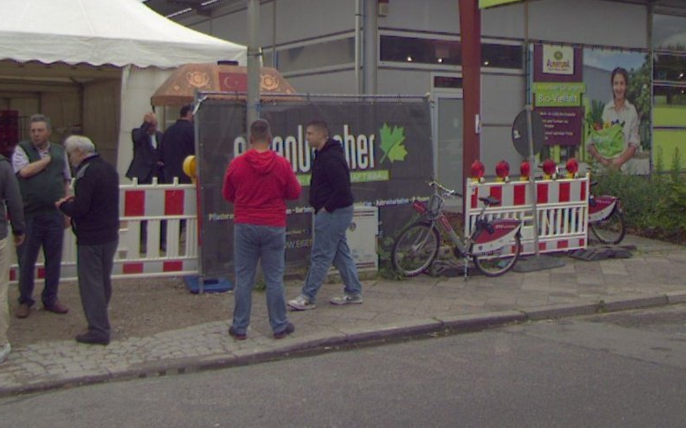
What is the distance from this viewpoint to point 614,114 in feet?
63.5

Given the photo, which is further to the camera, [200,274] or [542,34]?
[542,34]

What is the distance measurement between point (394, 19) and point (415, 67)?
38.5 inches

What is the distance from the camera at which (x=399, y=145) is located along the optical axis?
10590mm

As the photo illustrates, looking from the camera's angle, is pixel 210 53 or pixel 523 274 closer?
pixel 523 274

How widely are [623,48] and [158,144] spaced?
42.4 feet

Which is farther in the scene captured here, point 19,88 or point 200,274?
point 19,88

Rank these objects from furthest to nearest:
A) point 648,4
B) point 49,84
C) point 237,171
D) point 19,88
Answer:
point 19,88, point 49,84, point 648,4, point 237,171

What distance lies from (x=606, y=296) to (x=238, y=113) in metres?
4.21

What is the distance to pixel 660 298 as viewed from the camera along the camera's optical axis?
9286mm

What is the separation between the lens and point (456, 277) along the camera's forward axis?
32.2 feet

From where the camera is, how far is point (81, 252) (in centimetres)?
694

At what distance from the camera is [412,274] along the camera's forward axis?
9699 millimetres

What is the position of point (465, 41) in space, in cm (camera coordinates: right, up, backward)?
(206, 277, -1429)

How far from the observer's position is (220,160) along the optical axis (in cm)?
884

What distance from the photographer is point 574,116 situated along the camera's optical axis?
61.3 feet

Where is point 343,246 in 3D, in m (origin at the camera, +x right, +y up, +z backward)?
(0.00, -0.30, -8.47)

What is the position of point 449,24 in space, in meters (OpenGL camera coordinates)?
(2.09, 3.58, -16.75)

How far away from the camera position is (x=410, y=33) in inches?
643

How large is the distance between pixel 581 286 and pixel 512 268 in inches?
42.4

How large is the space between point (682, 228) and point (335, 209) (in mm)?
7508

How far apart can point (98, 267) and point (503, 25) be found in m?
12.4

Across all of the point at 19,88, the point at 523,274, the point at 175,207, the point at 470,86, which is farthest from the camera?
the point at 19,88
